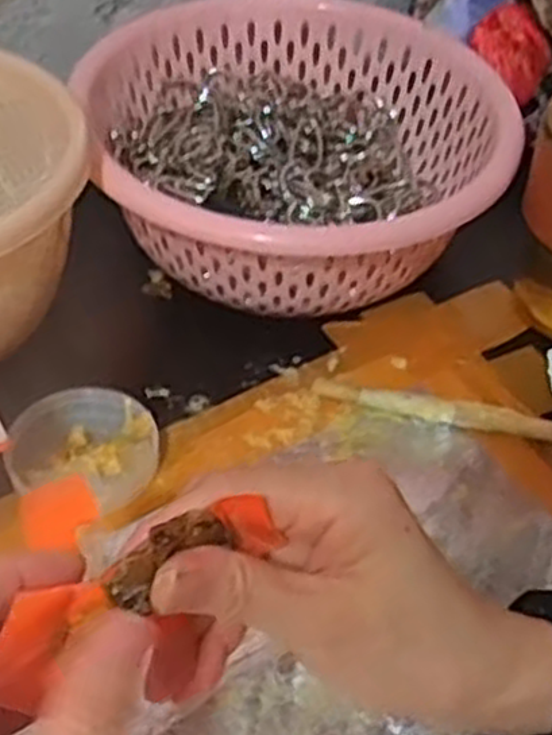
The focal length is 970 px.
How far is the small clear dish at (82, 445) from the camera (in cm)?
42.7
